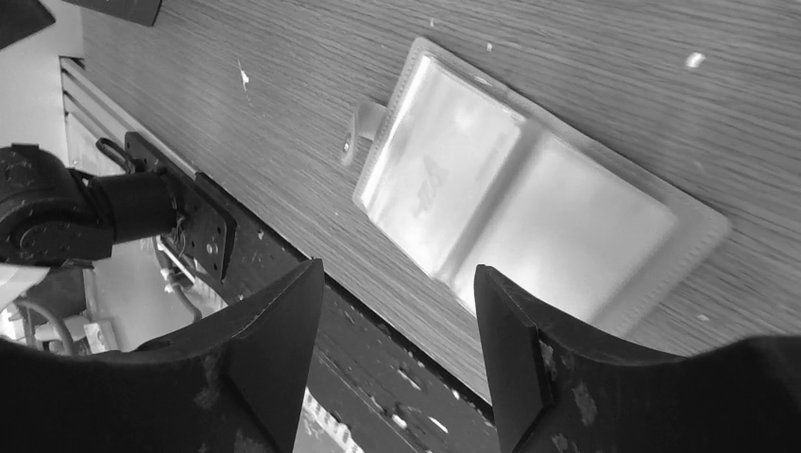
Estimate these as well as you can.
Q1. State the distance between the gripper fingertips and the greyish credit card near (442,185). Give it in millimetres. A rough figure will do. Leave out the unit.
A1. 69

